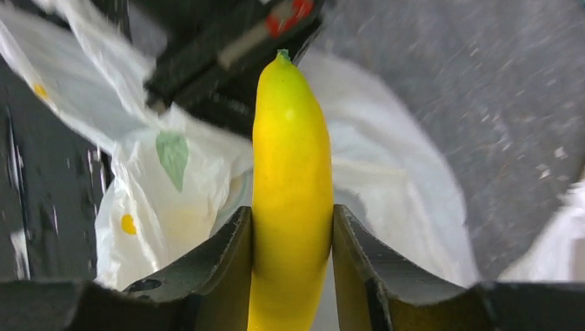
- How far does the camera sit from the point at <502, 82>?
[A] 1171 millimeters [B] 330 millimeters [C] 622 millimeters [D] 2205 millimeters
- B
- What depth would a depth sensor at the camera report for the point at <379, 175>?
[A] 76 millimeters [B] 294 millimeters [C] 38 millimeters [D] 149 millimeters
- B
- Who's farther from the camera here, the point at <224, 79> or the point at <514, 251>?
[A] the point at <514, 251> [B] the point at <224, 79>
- A
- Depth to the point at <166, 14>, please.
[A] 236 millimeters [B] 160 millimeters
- B
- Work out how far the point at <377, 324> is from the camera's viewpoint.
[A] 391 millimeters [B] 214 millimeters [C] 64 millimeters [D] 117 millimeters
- C
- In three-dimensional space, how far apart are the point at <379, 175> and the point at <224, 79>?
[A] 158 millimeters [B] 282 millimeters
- A
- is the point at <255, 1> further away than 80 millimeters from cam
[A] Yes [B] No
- A
